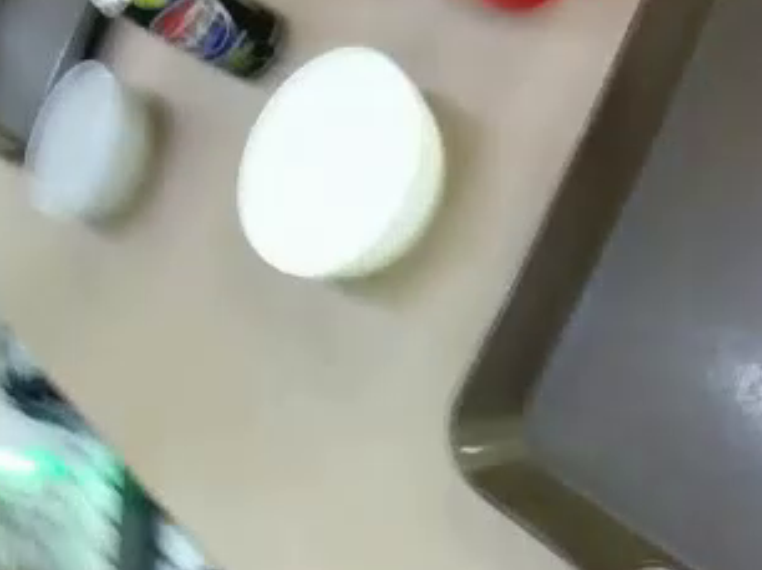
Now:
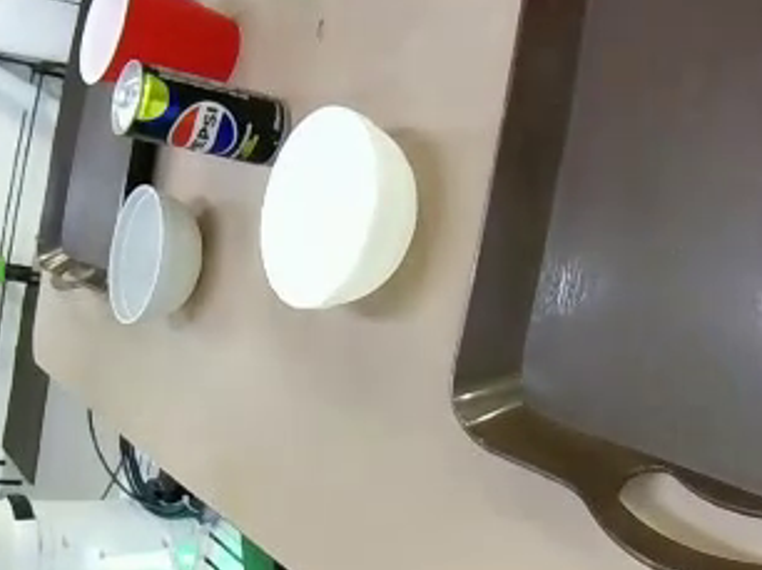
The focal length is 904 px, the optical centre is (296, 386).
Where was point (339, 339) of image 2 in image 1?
[312, 310]
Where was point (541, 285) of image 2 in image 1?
[573, 321]
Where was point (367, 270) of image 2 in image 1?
[375, 252]
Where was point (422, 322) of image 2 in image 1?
[418, 319]
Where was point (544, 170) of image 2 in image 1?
[609, 201]
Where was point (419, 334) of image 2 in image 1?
[412, 332]
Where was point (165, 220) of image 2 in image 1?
[118, 111]
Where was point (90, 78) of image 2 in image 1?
out of view
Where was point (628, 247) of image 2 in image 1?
[690, 319]
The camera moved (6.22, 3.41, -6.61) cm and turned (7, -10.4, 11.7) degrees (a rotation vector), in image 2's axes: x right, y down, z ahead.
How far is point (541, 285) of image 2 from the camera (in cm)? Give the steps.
Same point in image 1: (573, 321)
Lens distortion: too large to triangulate
Depth by eye ≈ 40.2 cm
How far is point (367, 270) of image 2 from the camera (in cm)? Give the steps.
Same point in image 1: (375, 252)
Lens distortion: small
With the camera's turn undone = (375, 252) rotated by (-7, 10.4, -11.7) degrees = (523, 330)
Shift in x = 523 − 367 = 156 px
Pixels from centre = 523 − 296 = 227 px
Depth = (focal length × move right − pixels from centre × move ahead) / shift = (904 × 6.22 − 227 × (-6.61)) / 156 = (5622.88 − (-1500.47)) / 156 = 7123.35 / 156 = 45.7 cm
